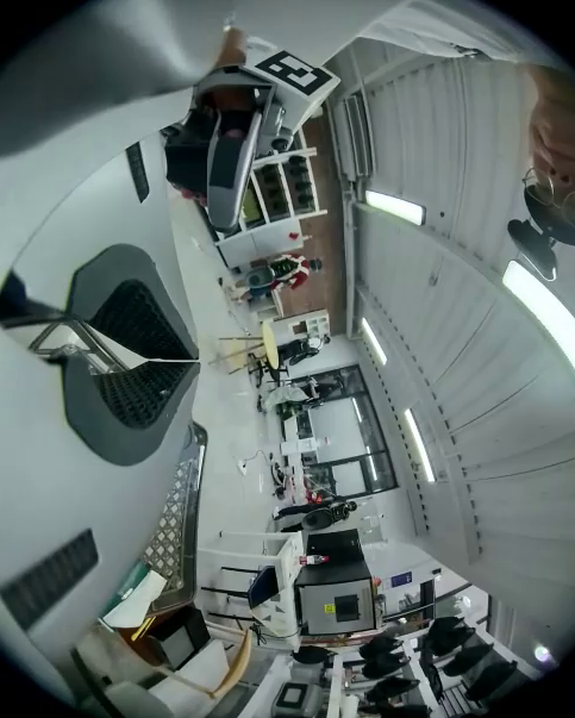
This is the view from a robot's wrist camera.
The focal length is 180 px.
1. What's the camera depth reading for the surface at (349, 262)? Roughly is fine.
That's 3.4 m.
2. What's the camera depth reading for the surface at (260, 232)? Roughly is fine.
Somewhere near 2.6 m.
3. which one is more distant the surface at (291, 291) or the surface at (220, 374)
The farther one is the surface at (291, 291).
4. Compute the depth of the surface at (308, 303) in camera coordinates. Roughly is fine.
The surface at (308, 303) sits about 4.5 m away.
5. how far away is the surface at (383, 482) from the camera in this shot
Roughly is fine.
Close to 3.3 m.
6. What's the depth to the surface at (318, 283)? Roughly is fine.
About 4.1 m from the camera.
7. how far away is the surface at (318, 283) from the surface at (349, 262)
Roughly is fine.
Somewhere around 0.9 m.
